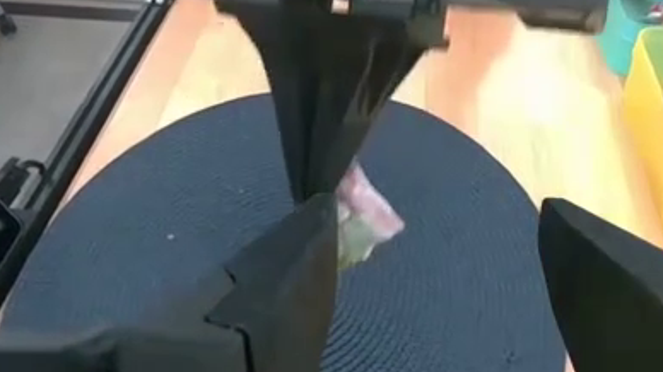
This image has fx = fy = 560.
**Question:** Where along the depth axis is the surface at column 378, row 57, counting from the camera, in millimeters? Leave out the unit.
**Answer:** 187

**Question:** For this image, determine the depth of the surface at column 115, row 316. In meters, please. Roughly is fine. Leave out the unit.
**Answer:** 0.39

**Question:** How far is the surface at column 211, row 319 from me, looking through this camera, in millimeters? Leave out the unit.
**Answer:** 64

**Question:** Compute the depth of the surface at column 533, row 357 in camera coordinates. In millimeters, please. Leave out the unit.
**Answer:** 356

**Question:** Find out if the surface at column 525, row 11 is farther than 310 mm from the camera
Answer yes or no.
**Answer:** No.

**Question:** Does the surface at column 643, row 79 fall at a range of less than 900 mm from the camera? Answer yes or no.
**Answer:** Yes.

